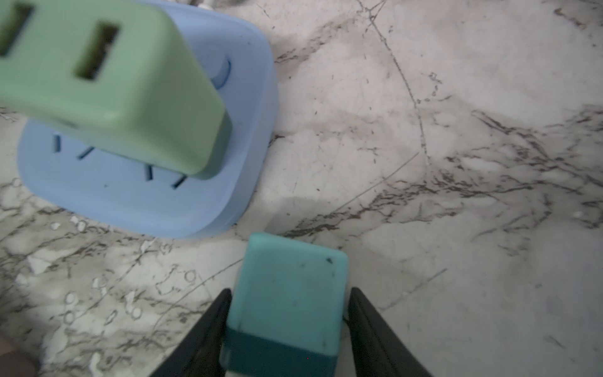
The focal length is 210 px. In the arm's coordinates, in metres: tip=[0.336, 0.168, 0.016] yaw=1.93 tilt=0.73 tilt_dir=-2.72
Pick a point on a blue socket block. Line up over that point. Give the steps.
Blue socket block: pixel (285, 313)
Where the gripper would land: (290, 301)
Error right in the image ≈ -0.001 m
Error up in the image ≈ 0.001 m
Image right, in the arm's axes = (cos(yaw), sin(yaw)) = (cos(1.93), sin(1.93)) = (-0.352, 0.936)
Image up, in the arm's axes = (-sin(yaw), cos(yaw)) = (-0.936, -0.352)
Move = error right × image right + error up × image up = -0.001 × (-0.352, 0.936) + 0.001 × (-0.936, -0.352) = (-0.001, -0.001) m
New position = tip + move = (0.336, 0.168) + (-0.001, -0.001) = (0.335, 0.167) m
Length of the move = √((-0.001)² + (-0.001)²) = 0.001 m
Lined up already (within 0.02 m)? 0.001 < 0.02, so yes
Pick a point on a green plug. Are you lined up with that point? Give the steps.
Green plug: pixel (101, 71)
Where the gripper would land: (290, 301)
Error right in the image ≈ -0.031 m
Error up in the image ≈ 0.052 m
Image right, in the arm's axes = (cos(yaw), sin(yaw)) = (cos(1.93), sin(1.93)) = (-0.352, 0.936)
Image up, in the arm's axes = (-sin(yaw), cos(yaw)) = (-0.936, -0.352)
Move = error right × image right + error up × image up = -0.031 × (-0.352, 0.936) + 0.052 × (-0.936, -0.352) = (-0.038, -0.047) m
New position = tip + move = (0.336, 0.168) + (-0.038, -0.047) = (0.298, 0.121) m
Length of the move = √((-0.038)² + (-0.047)²) = 0.060 m
Lined up (within 0.02 m)? 0.060 ≥ 0.02, so no
